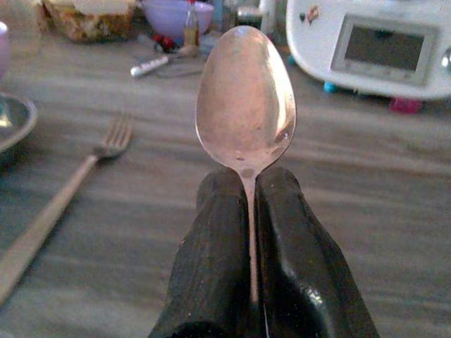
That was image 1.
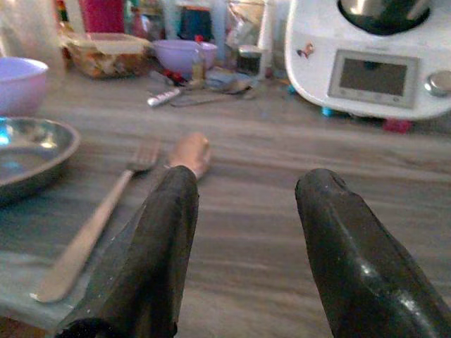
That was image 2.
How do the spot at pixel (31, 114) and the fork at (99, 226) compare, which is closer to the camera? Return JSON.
{"estimate": "fork at (99, 226)"}
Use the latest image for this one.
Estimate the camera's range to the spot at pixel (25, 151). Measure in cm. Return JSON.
{"estimate_cm": 26.1}
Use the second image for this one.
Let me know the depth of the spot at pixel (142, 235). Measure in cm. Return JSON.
{"estimate_cm": 6.2}
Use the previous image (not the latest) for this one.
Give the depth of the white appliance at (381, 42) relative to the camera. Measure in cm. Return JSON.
{"estimate_cm": 36.6}
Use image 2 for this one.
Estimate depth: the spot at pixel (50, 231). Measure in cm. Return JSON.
{"estimate_cm": 19.1}
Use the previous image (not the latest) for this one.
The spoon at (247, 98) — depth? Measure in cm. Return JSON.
{"estimate_cm": 12.4}
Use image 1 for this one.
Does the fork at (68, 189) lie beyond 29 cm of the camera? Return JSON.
{"estimate": false}
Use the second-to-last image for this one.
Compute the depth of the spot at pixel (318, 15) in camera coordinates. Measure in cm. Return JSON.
{"estimate_cm": 39.0}
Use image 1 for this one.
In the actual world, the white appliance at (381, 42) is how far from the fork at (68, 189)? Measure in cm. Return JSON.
{"estimate_cm": 39.5}
